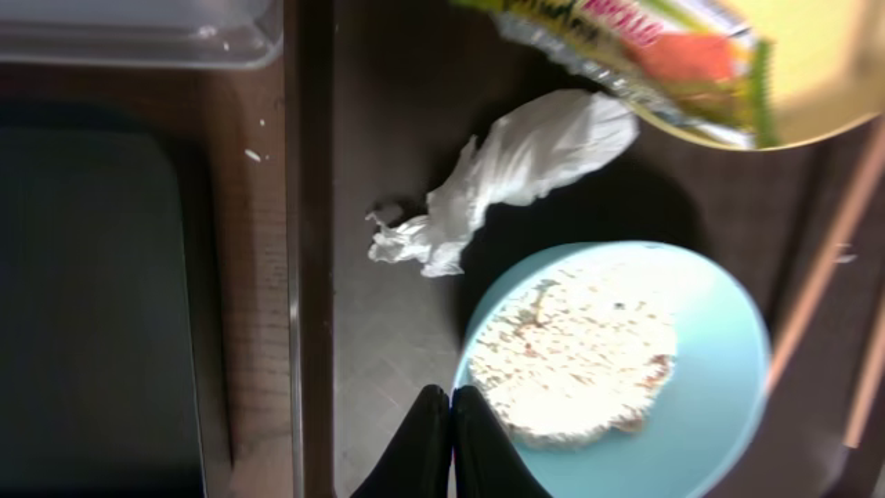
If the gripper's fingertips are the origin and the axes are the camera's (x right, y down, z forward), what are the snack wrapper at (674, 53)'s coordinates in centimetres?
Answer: (8.3, -10.5, 6.6)
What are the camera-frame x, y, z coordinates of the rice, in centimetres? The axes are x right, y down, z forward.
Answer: (5.5, 4.7, 19.4)
